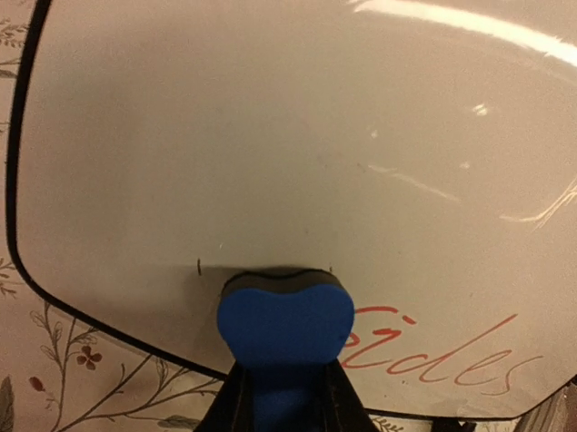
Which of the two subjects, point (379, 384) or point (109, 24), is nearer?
point (109, 24)

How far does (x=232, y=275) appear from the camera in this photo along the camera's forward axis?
0.101 meters

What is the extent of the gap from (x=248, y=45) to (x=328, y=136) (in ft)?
0.104

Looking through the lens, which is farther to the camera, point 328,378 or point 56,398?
point 56,398

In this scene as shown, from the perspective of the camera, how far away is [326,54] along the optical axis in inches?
2.75

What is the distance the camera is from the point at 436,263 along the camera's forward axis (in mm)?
100

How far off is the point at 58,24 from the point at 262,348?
0.113 metres

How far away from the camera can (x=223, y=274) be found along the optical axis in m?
0.101

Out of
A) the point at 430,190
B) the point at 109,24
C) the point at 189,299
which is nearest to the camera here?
the point at 109,24

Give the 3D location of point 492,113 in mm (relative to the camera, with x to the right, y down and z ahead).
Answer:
(61, -30, 75)

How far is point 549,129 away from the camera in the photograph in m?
0.076

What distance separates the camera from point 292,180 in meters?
0.086

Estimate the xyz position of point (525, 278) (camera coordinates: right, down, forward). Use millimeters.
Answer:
(103, 27, 106)

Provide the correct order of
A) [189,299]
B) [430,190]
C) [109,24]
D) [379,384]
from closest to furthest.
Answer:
[109,24] → [430,190] → [189,299] → [379,384]

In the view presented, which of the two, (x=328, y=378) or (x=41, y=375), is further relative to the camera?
(x=41, y=375)

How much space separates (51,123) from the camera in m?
0.076

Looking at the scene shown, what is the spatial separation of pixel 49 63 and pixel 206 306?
10.0 centimetres

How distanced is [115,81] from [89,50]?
1.4cm

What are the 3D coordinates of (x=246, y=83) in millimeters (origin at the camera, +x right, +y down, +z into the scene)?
(-11, -34, 73)

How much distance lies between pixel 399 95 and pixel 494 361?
0.158 meters

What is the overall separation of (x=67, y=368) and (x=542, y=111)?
0.730 ft

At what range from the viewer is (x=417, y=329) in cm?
11.7

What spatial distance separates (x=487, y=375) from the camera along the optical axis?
0.144 m
